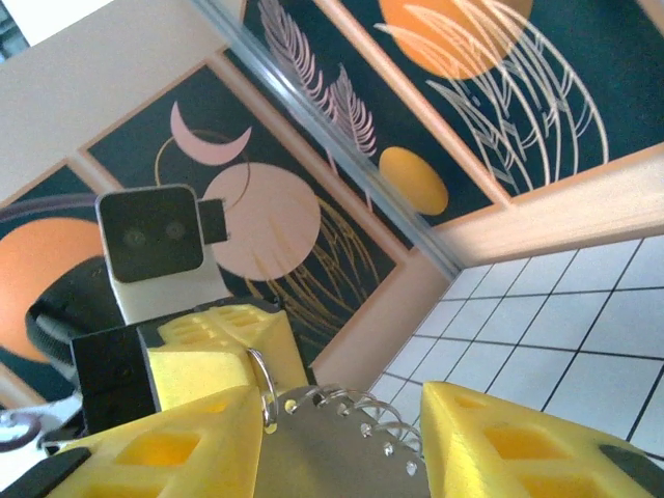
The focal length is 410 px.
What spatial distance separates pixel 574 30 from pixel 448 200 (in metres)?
0.41

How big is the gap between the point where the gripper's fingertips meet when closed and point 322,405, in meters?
0.02

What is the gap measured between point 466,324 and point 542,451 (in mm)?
702

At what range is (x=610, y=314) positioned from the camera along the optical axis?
491 millimetres

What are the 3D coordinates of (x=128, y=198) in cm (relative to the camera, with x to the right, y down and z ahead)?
(-9.1, -2.4, 18.2)

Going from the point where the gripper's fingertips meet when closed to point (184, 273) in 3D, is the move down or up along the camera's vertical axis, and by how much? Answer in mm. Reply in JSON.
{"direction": "up", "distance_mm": 25}

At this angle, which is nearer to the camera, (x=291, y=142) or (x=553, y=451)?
(x=553, y=451)

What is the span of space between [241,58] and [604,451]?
981 millimetres

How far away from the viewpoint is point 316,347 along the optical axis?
33.75 inches

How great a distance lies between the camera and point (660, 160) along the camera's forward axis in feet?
1.60

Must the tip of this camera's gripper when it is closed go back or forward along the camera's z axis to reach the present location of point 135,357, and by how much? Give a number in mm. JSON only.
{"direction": "forward", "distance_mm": 83}

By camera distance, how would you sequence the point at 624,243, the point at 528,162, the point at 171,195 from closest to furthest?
1. the point at 171,195
2. the point at 624,243
3. the point at 528,162

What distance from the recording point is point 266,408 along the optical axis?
0.12 m

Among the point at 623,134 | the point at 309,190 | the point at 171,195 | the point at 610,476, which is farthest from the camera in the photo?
the point at 309,190

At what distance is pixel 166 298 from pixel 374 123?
27.66 inches

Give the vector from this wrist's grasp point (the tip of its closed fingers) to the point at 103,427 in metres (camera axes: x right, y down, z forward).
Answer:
(-0.096, 0.037, 0.073)

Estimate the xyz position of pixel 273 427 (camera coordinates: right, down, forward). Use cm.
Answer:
(-1.6, 4.8, 11.3)

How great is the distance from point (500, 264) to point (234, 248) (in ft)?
1.75

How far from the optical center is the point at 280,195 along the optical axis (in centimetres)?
88.6

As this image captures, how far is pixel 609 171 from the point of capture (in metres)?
0.54

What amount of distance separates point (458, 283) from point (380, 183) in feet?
0.93

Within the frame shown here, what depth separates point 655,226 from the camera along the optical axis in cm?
55.0

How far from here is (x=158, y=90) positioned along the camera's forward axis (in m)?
0.83

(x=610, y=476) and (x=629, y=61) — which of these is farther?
(x=629, y=61)

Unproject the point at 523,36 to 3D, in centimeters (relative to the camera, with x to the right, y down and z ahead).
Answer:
(23.5, -26.6, 49.8)

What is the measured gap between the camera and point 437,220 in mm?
907

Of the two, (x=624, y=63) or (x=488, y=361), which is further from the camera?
(x=488, y=361)
